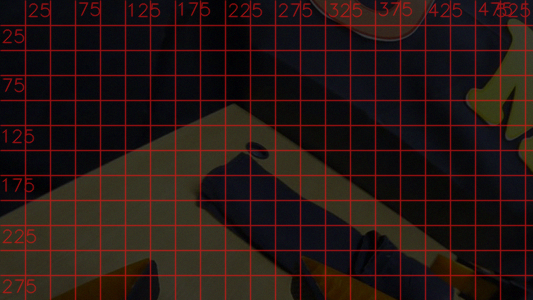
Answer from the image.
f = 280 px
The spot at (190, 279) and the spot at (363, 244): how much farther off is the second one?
18.8 centimeters
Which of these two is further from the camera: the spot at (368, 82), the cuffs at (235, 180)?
The spot at (368, 82)
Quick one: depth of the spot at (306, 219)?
48.4 centimeters
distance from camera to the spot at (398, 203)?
69.4 centimeters
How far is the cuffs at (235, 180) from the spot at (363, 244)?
27.6 centimeters
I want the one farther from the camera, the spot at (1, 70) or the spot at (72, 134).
The spot at (72, 134)
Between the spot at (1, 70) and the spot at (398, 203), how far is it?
104.3 centimeters
